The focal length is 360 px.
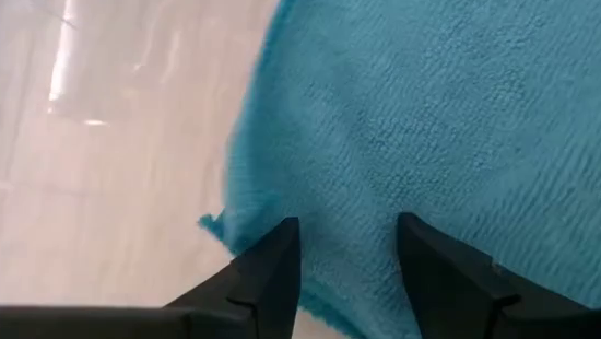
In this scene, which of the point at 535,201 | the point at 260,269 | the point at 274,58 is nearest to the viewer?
the point at 260,269

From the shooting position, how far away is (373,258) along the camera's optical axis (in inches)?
4.25

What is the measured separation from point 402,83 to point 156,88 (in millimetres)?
97

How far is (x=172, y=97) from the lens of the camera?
5.67 inches

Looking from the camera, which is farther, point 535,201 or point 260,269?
point 535,201

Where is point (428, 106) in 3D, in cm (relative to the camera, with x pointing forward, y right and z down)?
(10.9, 4.0, -2.0)

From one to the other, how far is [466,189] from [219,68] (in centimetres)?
10.0

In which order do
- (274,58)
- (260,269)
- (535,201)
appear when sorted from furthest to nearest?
1. (274,58)
2. (535,201)
3. (260,269)

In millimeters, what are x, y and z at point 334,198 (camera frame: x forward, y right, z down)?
(113, 11, 9)

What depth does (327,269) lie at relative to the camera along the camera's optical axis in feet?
0.366

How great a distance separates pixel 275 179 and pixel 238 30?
0.062 m

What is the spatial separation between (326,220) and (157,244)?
68 mm

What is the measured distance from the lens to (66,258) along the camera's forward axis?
0.487 feet

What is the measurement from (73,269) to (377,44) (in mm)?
147

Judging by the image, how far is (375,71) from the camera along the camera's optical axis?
11.6cm

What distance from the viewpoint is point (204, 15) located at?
14.5 cm

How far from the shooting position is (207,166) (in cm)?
13.6

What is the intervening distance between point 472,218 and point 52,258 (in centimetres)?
16.3

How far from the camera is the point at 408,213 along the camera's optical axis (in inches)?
4.14

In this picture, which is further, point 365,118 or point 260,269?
point 365,118

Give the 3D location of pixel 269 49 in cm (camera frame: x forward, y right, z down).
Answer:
(13.0, -1.1, -4.3)

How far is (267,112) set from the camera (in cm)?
12.6

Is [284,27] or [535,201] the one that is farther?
[284,27]
